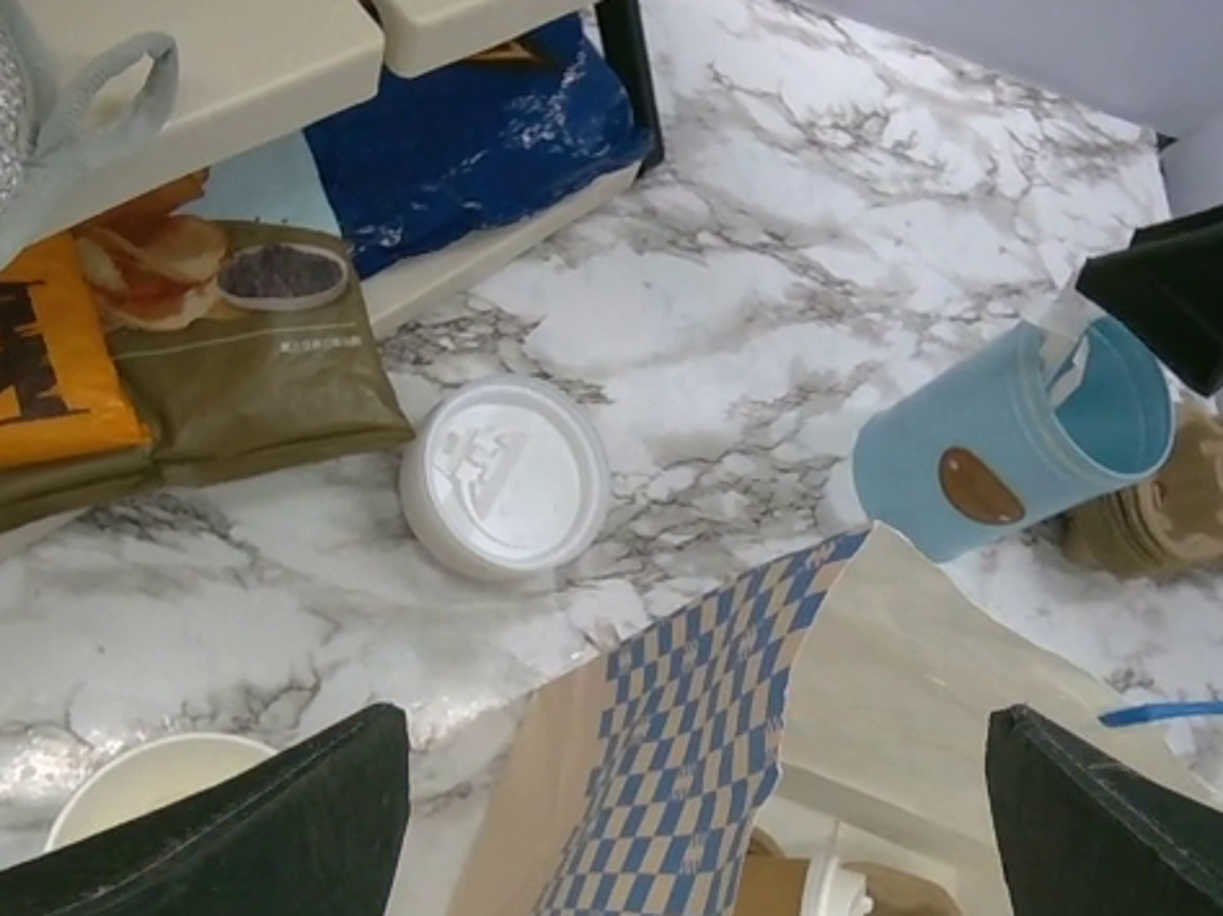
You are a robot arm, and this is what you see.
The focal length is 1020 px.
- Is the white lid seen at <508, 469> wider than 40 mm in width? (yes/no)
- Yes.
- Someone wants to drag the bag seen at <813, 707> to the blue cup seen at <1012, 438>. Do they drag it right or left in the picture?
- Right.
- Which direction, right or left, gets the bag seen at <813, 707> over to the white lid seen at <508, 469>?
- Left.
